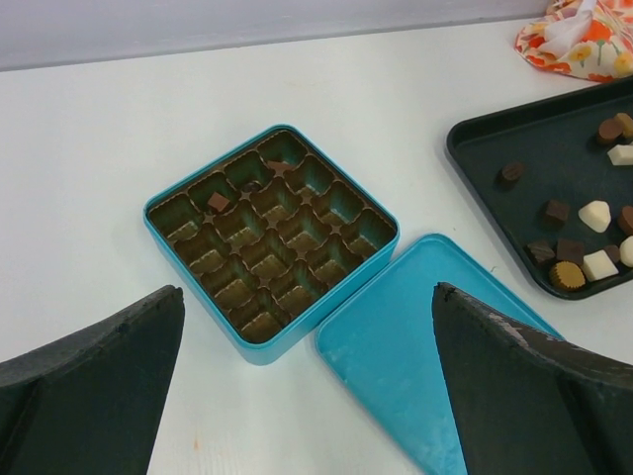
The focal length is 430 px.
Query: Which would the camera see as farther away: pixel (406,407) or pixel (50,185)? Return JSON.
Result: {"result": "pixel (50,185)"}
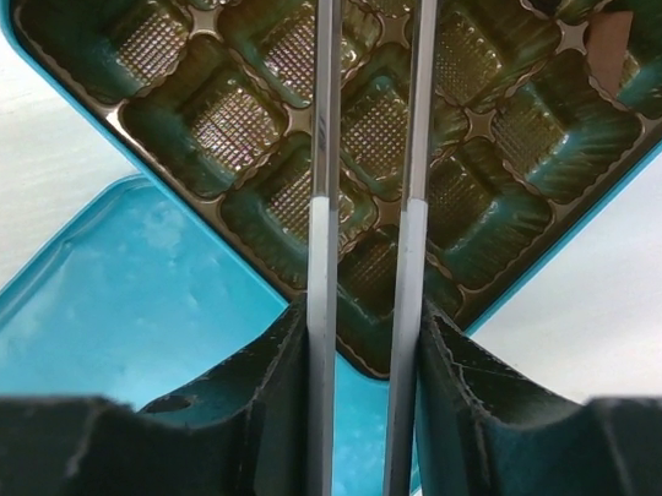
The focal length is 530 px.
Query: Which would the camera see as farther away: pixel (95,206) or pixel (135,461)? Return JSON.
Result: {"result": "pixel (95,206)"}
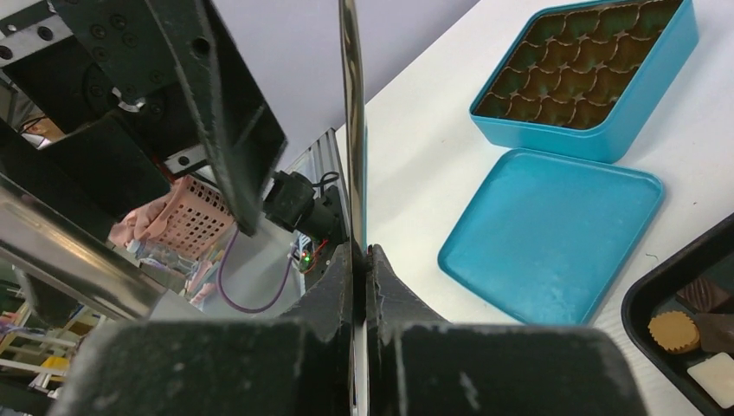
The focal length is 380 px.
Query: Which would the camera see as farther away: pixel (75,202) or pixel (383,282)? Return JSON.
Result: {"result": "pixel (75,202)"}
